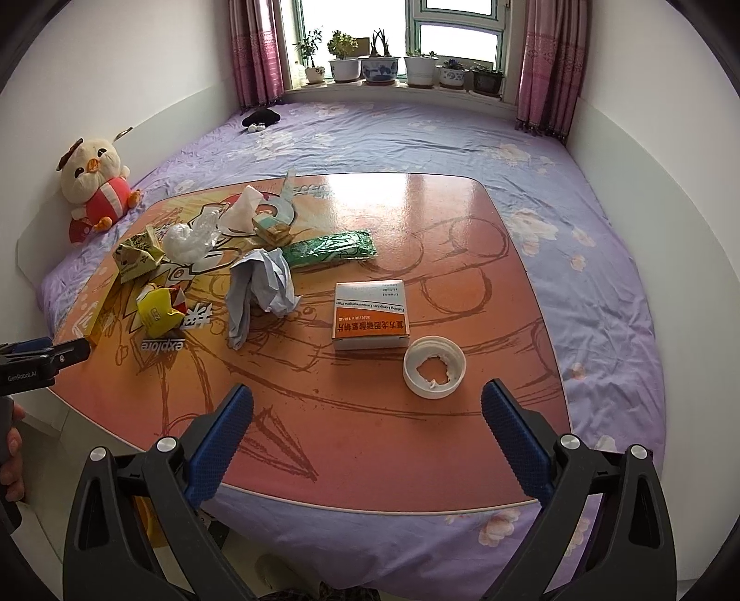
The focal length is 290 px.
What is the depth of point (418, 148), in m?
1.019
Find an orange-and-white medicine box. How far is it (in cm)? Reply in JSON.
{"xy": [371, 315], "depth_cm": 18.6}
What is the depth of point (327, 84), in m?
1.431
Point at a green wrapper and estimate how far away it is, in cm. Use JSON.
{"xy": [348, 245], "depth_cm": 24.4}
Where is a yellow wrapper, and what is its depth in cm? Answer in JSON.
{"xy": [157, 315], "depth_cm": 18.4}
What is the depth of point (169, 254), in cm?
24.4
